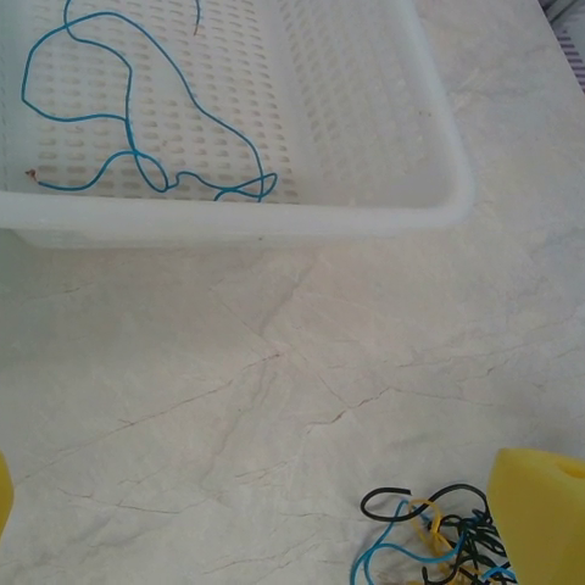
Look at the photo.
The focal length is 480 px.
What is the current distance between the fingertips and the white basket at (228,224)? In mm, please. 117
